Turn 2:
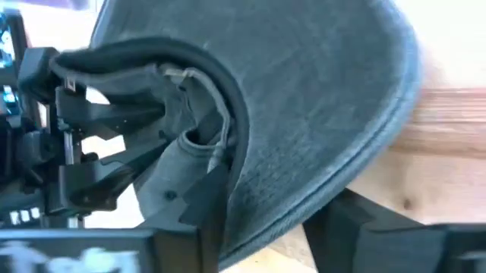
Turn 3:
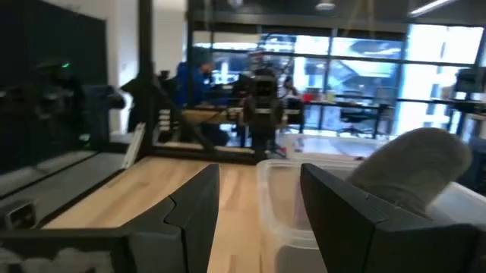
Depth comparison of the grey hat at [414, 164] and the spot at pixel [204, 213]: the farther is the grey hat at [414, 164].
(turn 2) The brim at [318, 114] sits 9.4 cm from the camera.
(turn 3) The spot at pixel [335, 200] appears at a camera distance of 7.5 cm.
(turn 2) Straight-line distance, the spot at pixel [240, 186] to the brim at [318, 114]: 4.1 cm.
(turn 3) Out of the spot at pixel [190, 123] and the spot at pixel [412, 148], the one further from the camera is the spot at pixel [190, 123].
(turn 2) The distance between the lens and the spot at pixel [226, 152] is 11.4 cm.
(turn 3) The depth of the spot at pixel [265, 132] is 75.9 cm.
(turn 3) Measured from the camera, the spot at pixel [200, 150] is 83.9 cm away.
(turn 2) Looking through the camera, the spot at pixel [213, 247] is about 7.2 cm away.
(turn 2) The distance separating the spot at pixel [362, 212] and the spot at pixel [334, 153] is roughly 2.2 cm.
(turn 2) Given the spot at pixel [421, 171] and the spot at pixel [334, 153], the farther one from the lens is the spot at pixel [421, 171].
